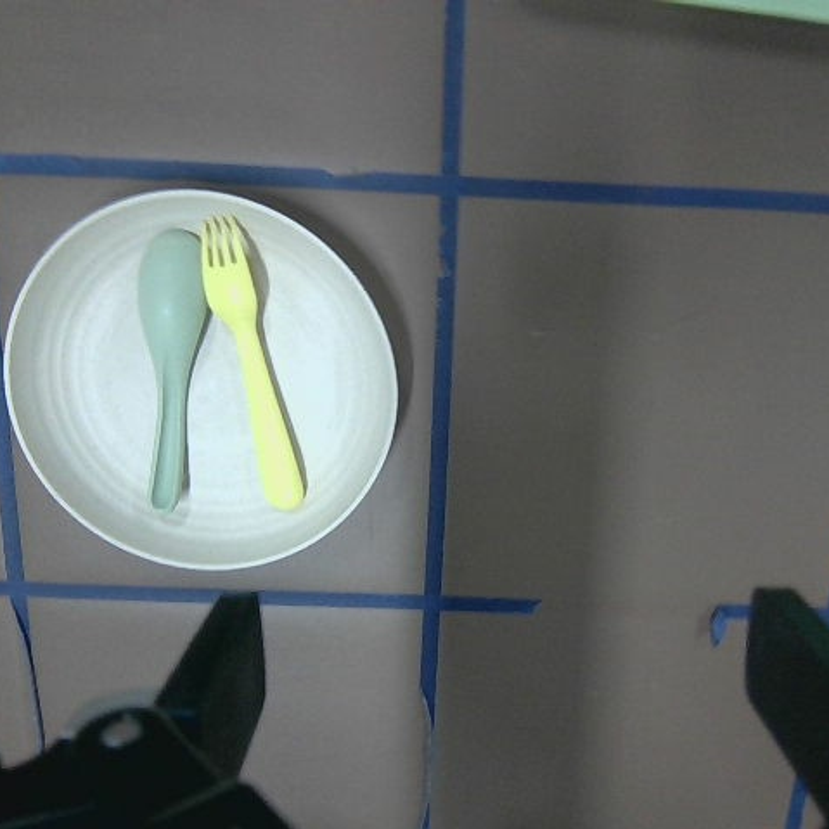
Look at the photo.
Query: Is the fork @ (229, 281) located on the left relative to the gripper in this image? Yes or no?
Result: yes
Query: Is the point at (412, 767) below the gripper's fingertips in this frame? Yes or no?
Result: yes
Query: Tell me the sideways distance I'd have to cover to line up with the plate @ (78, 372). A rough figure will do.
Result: 215 mm left
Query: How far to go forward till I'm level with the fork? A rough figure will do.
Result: 262 mm
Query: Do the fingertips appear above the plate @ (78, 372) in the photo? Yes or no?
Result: no
